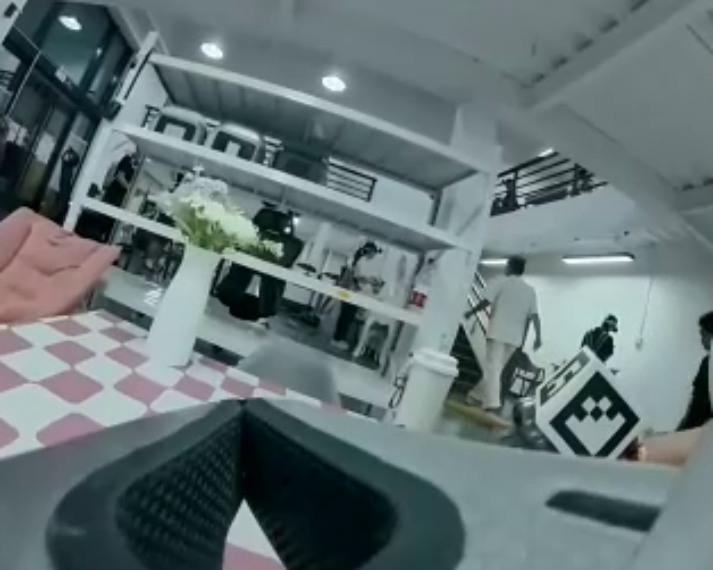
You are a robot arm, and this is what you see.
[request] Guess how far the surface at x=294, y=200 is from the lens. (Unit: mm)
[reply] 1912
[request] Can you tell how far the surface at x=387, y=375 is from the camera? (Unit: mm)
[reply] 2253
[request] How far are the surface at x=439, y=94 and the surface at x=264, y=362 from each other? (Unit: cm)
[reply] 232.8
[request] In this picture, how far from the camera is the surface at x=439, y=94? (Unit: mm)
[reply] 2427
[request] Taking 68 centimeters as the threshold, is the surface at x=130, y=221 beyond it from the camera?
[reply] Yes
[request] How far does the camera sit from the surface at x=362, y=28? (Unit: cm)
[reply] 215.3
